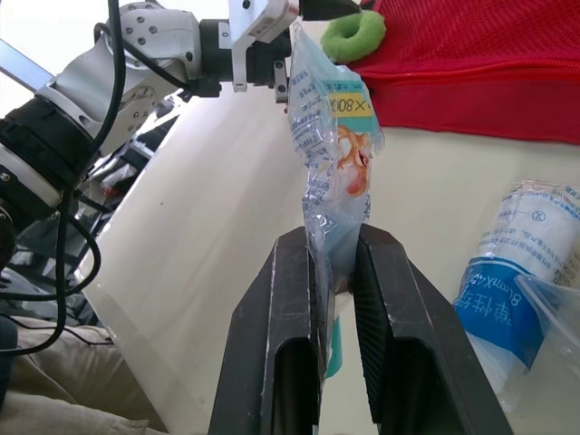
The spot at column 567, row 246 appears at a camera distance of fourteen centimetres.
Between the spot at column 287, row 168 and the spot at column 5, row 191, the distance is twenty-one centimetres.
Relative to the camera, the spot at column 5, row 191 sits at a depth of twenty-three centimetres.
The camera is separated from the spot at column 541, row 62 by nineteen centimetres.
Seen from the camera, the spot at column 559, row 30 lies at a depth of nineteen centimetres.
